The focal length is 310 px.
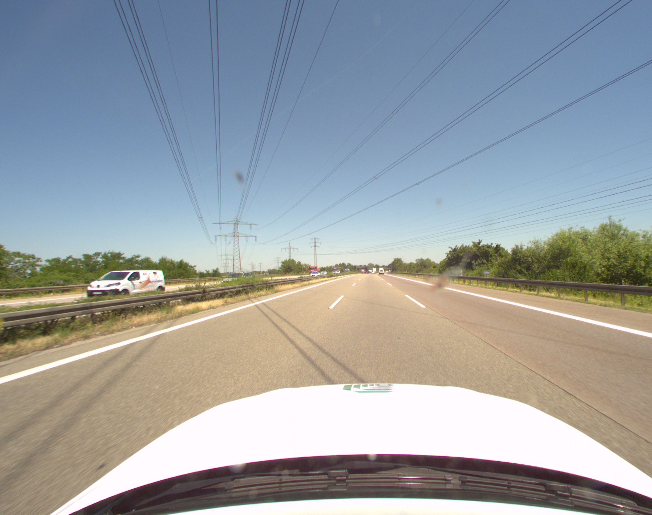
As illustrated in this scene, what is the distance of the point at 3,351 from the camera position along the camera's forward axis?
22.9ft

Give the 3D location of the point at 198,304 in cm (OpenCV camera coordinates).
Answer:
(-543, 203, 1416)

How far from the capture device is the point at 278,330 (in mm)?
8093

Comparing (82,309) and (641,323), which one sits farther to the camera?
(82,309)

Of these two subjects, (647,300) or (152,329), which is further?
(647,300)

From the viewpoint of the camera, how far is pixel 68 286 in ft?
105

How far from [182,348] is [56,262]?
37.4m

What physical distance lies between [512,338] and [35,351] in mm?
10052

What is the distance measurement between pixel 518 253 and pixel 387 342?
82.9 ft

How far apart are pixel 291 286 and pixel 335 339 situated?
22208 millimetres

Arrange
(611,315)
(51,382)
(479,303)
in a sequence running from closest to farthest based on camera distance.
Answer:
(51,382) < (611,315) < (479,303)

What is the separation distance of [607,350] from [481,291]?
15319 mm

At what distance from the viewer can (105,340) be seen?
7917mm

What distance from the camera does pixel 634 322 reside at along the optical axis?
7204 millimetres

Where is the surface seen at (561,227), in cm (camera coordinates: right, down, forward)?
(1956, -248, 2341)

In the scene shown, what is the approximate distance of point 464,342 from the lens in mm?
5962

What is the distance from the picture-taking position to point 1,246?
6072 centimetres

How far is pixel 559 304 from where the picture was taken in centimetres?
1138

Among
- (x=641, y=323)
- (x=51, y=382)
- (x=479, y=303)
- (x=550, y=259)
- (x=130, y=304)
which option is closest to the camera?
(x=51, y=382)

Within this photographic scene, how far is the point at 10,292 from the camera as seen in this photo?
25487mm

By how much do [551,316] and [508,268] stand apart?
21.7 metres

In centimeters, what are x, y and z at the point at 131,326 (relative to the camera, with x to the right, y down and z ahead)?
(-571, 205, 993)

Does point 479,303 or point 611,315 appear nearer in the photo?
point 611,315
